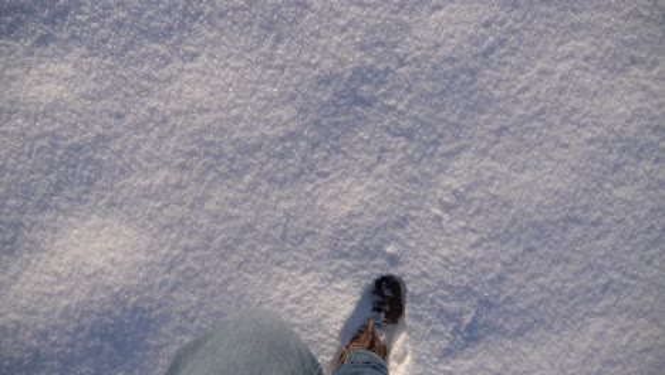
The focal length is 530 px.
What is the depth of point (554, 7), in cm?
140.2
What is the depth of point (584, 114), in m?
1.409
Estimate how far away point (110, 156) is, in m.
1.421
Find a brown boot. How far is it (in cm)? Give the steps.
Pixel: (365, 343)
Edges: (337, 364), (380, 334)
Size in the image = √((380 − 337)² + (364 − 334)²) = 52 px
Real size ≈ 14.0 cm
Distance from the camera = focal length × real size ÷ size in the image = 530 × 14.0 ÷ 52 = 142.7 cm
